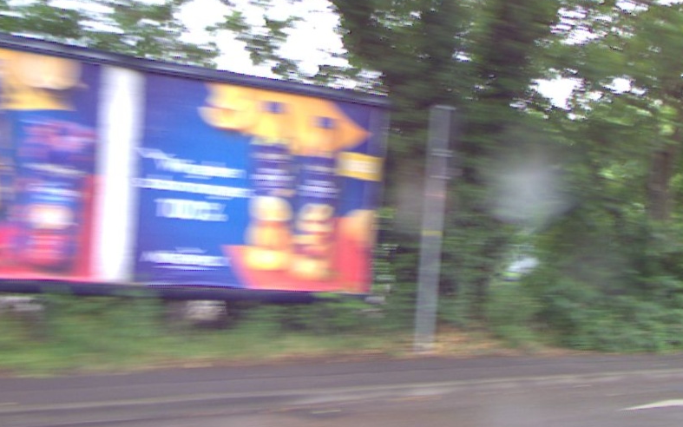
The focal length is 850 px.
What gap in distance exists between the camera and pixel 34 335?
376 inches

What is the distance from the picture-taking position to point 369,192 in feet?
40.3

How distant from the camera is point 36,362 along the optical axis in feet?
28.1

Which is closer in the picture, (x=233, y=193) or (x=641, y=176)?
(x=233, y=193)

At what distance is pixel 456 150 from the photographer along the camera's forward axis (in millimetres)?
12268

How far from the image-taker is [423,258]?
38.4 ft

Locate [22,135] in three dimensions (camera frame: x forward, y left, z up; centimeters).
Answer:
(969, 371, 88)

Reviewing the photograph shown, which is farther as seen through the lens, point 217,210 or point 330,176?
point 330,176

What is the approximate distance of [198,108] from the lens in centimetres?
1086

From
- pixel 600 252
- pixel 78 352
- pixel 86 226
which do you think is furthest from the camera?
pixel 600 252

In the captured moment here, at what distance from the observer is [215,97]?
36.1 feet

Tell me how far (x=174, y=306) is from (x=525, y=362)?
4609 millimetres

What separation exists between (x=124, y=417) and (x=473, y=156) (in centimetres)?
668

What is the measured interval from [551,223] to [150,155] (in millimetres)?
7584

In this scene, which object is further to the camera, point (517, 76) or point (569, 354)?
point (517, 76)

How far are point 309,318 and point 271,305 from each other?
55 centimetres

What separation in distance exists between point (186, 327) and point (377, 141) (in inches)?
140

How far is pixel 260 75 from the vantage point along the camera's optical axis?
37.1 feet

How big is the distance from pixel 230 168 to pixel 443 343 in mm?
3715

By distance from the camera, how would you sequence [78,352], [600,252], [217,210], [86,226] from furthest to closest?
[600,252] → [217,210] → [86,226] → [78,352]

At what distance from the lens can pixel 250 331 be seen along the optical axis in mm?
10680

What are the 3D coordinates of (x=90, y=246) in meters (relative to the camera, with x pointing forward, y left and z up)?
(10.14, 3.05, -0.38)

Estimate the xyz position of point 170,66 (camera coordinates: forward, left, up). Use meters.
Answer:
(10.64, 2.15, 1.76)
